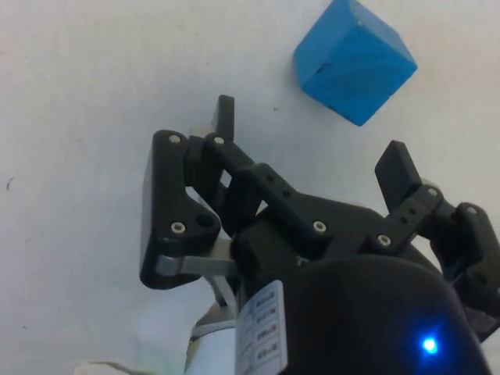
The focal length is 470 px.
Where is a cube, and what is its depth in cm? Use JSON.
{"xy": [353, 61], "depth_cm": 26.6}
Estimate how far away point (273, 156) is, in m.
0.375
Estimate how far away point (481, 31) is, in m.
0.311
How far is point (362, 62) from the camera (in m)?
0.266
